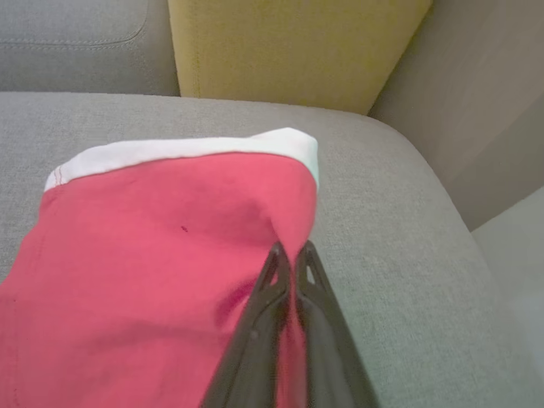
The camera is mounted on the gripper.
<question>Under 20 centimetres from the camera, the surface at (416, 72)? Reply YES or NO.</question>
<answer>NO</answer>
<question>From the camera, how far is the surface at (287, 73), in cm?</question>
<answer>37.2</answer>
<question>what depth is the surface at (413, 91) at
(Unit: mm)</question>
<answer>406</answer>
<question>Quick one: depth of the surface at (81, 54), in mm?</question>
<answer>377</answer>
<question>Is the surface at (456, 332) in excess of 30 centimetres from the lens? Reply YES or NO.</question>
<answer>NO</answer>
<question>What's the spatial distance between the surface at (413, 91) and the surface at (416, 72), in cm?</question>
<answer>2.5</answer>
